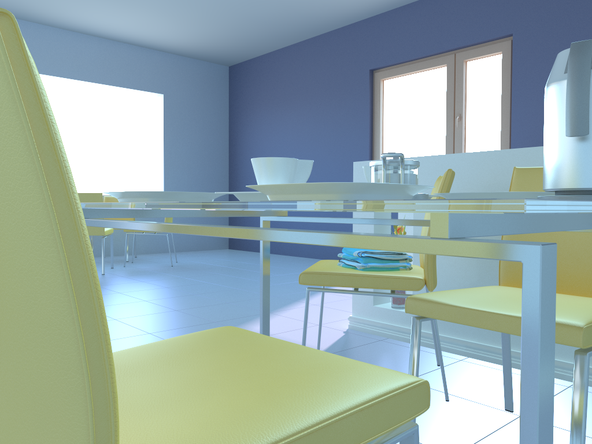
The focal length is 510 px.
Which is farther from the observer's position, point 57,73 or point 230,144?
point 230,144

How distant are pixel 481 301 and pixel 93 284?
955mm

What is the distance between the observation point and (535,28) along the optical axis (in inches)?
156

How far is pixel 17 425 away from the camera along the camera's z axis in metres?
0.40

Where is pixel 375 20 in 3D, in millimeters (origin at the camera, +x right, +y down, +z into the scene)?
(793, -2009, 5113)

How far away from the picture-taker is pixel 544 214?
2.01ft

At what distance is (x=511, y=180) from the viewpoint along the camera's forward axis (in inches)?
56.4

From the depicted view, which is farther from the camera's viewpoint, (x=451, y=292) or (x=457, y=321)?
(x=451, y=292)

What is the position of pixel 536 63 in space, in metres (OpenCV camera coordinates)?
(1.86, -1.22, 3.95)

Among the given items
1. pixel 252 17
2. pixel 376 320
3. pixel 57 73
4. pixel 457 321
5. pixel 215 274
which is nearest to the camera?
pixel 457 321

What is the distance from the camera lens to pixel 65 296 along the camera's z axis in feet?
1.11

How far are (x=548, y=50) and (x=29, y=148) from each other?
4.31m

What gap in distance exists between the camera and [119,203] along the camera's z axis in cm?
93

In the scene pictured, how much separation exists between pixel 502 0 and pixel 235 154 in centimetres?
383

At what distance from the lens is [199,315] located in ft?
9.04

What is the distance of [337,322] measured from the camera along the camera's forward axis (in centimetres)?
259

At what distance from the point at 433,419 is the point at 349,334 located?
3.12 feet

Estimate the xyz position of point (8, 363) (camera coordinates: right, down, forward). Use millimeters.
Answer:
(-226, 111, 403)

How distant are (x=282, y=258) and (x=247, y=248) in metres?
1.02

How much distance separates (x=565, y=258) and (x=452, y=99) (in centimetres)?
353

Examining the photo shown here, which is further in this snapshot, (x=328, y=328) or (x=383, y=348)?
(x=328, y=328)

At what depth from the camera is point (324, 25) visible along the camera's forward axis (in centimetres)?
541

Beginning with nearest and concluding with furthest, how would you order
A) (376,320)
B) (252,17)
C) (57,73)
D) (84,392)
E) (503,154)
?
(84,392) < (503,154) < (376,320) < (252,17) < (57,73)
